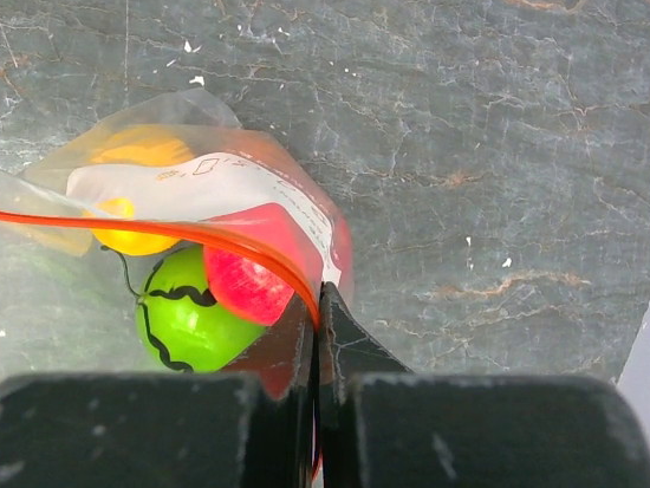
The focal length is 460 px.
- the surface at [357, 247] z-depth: 39.2 cm
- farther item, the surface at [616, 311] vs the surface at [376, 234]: The surface at [616, 311]
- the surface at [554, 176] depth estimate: 43.6 cm
